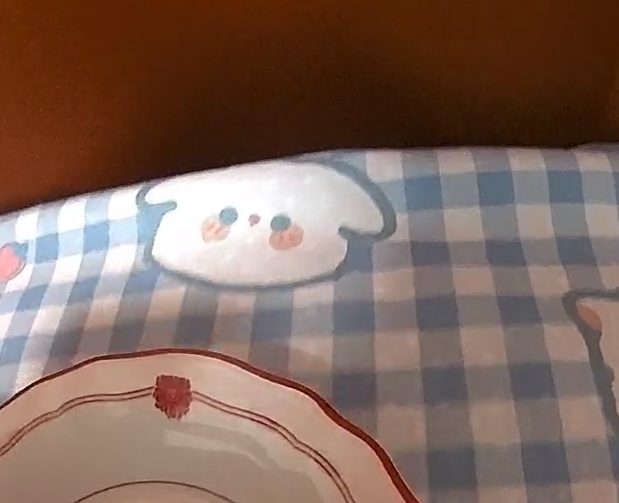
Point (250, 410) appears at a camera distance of 13cm.
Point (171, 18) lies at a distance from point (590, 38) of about 16cm.
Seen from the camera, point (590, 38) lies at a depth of 19cm.
